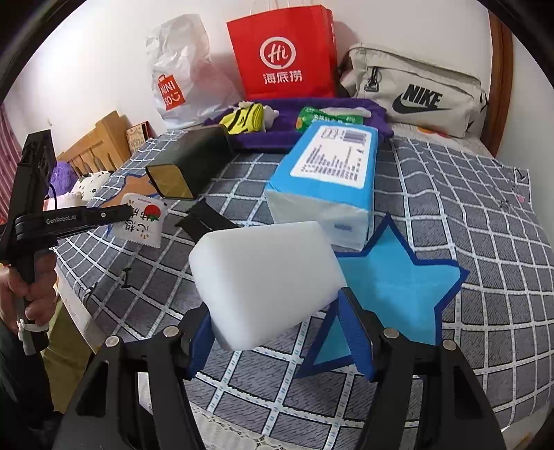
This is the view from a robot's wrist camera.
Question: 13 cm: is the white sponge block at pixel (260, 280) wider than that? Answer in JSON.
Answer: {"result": false}

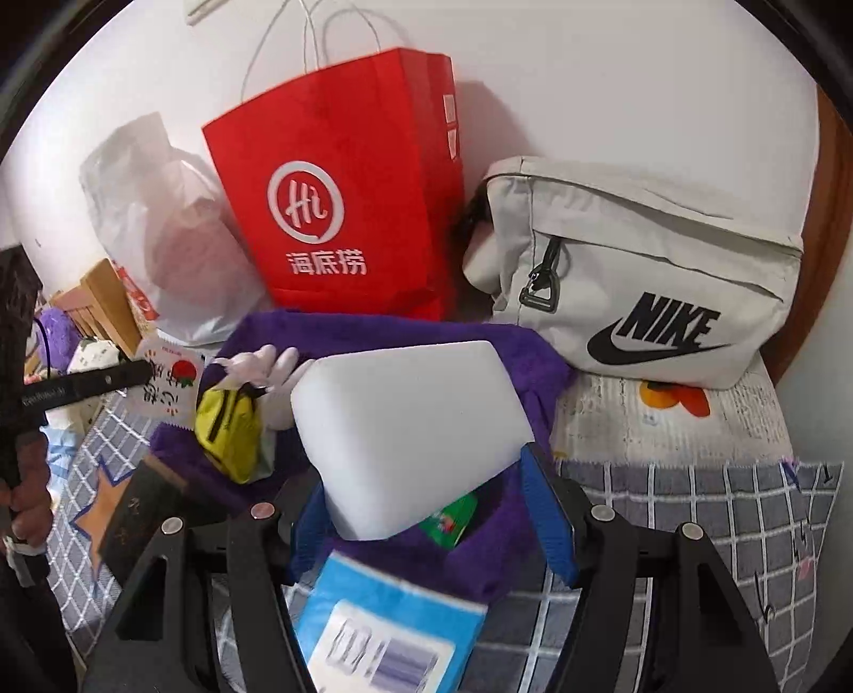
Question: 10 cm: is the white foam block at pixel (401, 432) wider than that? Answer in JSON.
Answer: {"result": false}

